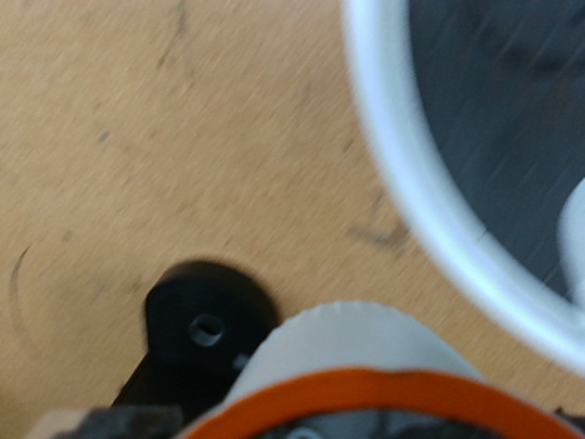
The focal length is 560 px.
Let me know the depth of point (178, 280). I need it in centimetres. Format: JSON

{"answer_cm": 46.2}

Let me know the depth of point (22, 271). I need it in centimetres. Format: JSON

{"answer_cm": 55.1}

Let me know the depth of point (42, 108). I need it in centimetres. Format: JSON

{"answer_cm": 44.4}

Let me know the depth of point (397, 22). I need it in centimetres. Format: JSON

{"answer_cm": 17.4}

